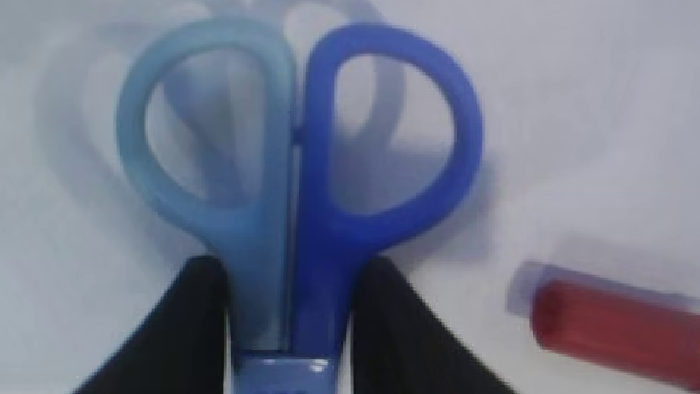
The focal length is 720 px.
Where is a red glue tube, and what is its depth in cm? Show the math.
Pixel: (650, 340)
Edges: (633, 372), (650, 304)
Apparent span = sqrt((650 - 633)^2 + (372 - 304)^2) = 70 px
True span ≈ 1.2 cm
Distance from the camera = focal length * true span / apparent span = 720 * 1.2 / 70 = 12.3 cm
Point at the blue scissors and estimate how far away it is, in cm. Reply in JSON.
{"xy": [290, 292], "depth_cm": 11.7}
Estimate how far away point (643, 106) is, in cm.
12.7
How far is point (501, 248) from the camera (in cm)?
13.2
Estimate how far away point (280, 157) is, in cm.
11.5
